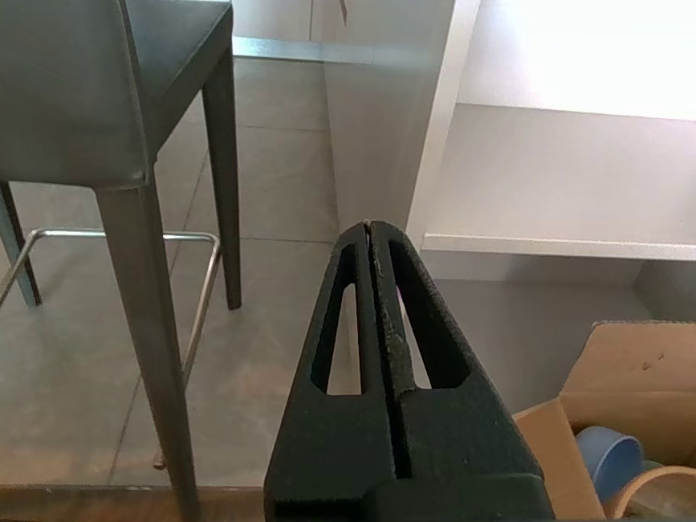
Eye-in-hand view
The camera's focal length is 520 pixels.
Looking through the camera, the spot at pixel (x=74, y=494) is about 707 millimetres away.
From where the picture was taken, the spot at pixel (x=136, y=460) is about 753 millimetres away.
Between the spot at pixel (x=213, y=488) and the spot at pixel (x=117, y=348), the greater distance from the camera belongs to the spot at pixel (x=117, y=348).
